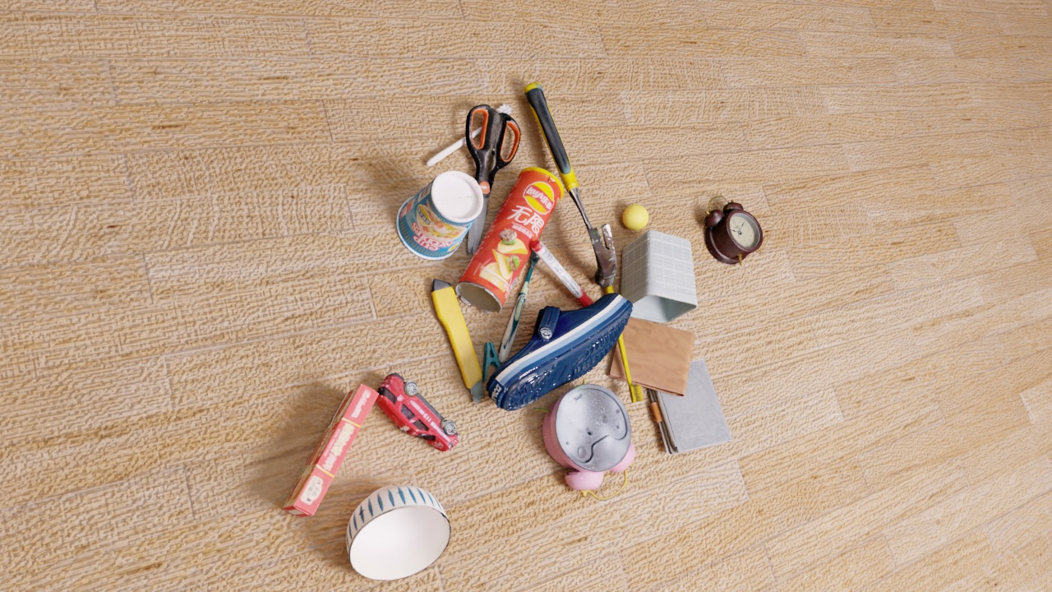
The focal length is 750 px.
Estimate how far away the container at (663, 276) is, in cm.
113.0
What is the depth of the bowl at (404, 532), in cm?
86.2
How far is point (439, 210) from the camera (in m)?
0.941
